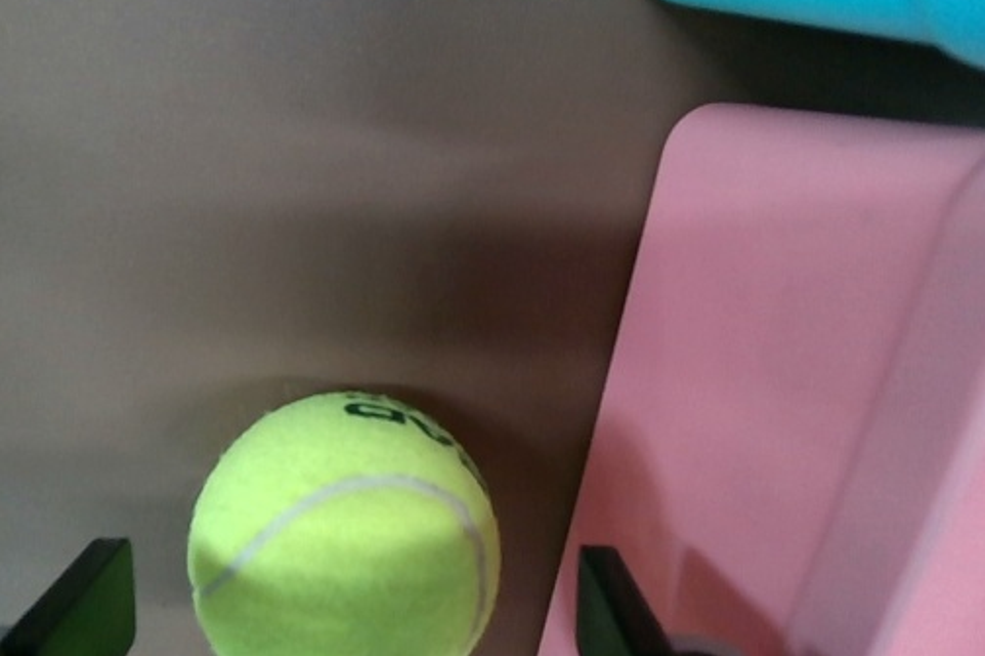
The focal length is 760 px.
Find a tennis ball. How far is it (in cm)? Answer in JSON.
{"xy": [348, 557], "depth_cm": 13.6}
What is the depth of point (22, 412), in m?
0.17
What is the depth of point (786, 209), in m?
0.12
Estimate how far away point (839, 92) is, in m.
0.18
